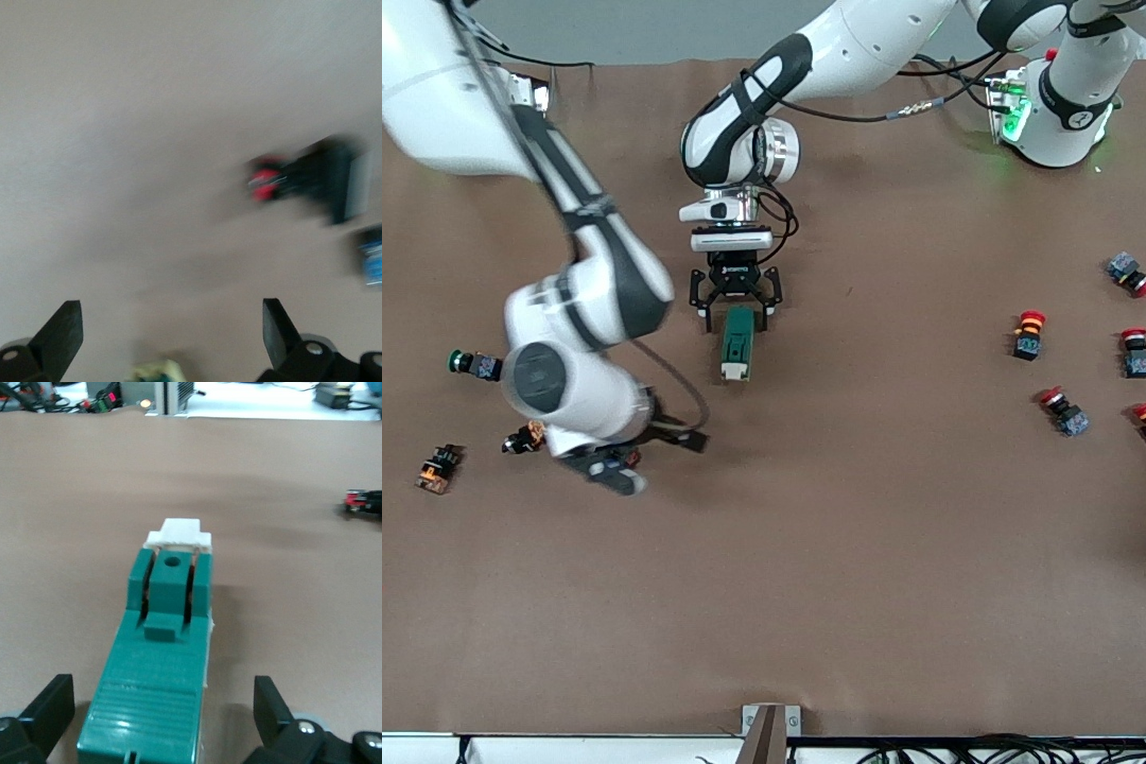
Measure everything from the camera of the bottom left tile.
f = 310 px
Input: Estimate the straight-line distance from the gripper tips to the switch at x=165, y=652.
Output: 3.9 cm, roughly.
